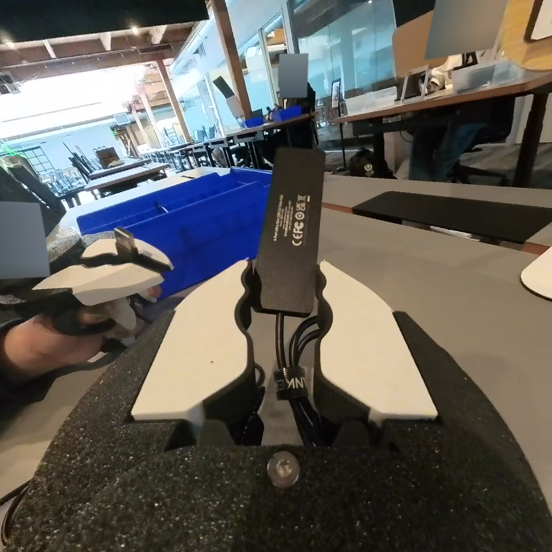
Can you tell how far the spot at pixel (x=368, y=83) is from the camera? Tell me briefly.

I'd say 4172 mm.

Can you tell how far the spot at pixel (x=104, y=270) is from the camera? Tell me briefly.

I'd say 187 mm.

Can you tell how far the spot at pixel (x=52, y=202) is from the camera? Tell me briefly.

I'd say 2322 mm.

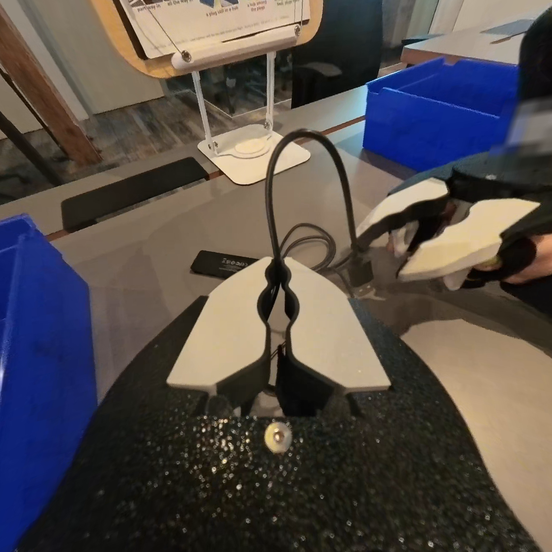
Can you tell how far the spot at pixel (x=123, y=77) is from the camera? Tell me briefly.

I'd say 2745 mm.

Can you tell how far the spot at pixel (x=454, y=55) is from the camera? Tell me briefly.

I'd say 586 mm.

Can you tell how far the spot at pixel (x=303, y=109) is from the camera? Tell me briefly.

I'd say 606 mm.

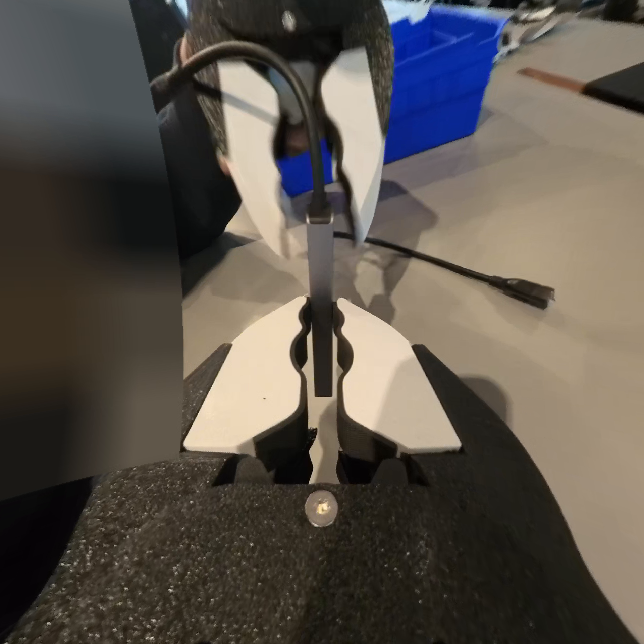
Can you tell how far the slim grey hub at (x=321, y=278) is from the camera? Tell me briefly.

I'd say 116 mm.

Can you tell how far the table at (x=522, y=209) is from the camera? Tell me briefly.

I'd say 260 mm.

Can you tell how far the spot at pixel (x=349, y=404) is from the camera? Tell me briefly.

I'd say 73 mm.

